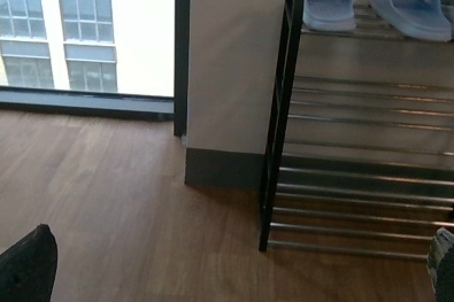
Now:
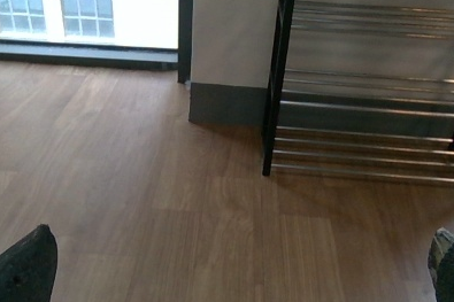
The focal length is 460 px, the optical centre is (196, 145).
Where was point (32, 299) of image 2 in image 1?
on the gripper
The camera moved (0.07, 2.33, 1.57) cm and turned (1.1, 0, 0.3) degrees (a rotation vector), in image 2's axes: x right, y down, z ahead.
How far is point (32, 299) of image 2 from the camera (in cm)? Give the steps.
Match in image 1: it moves with the camera, so can't triangulate
Depth ≈ 8.7 cm
